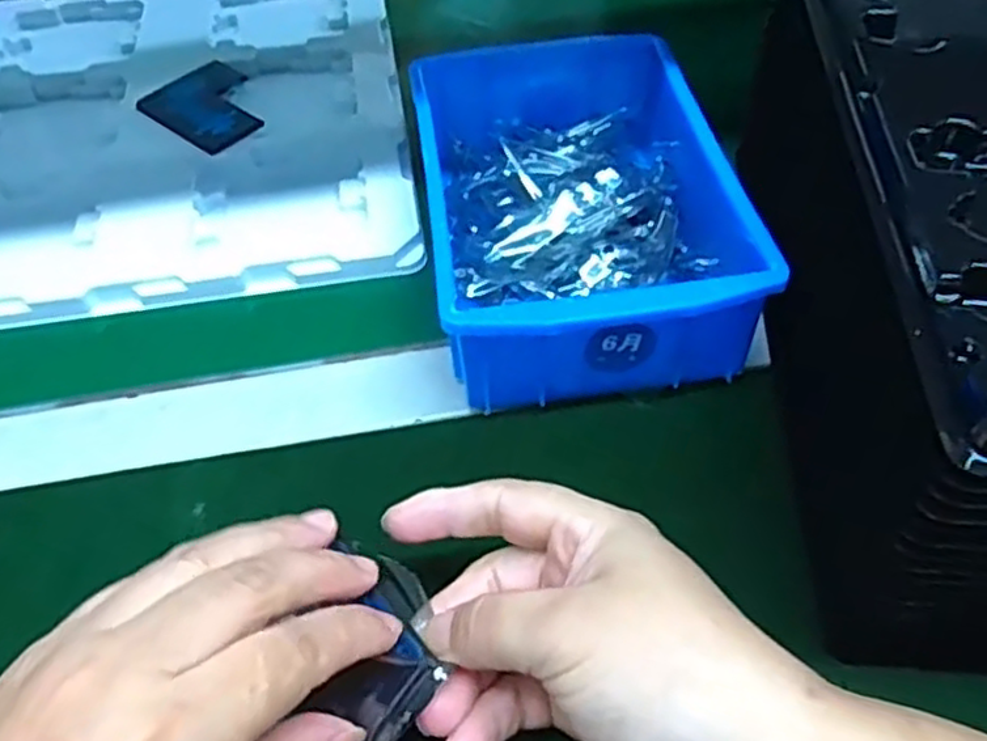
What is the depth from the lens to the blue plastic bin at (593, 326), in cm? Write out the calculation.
Edges: (579, 37), (626, 390)
Physical size across the view ≈ 16.6 cm
Size in pixels = √((626 − 579)² + (390 − 37)²) = 356 px
Focal length ≈ 860 px
Distance from the camera = focal length × physical size ÷ size in pixels = 860 × 16.6 ÷ 356 = 40.1 cm
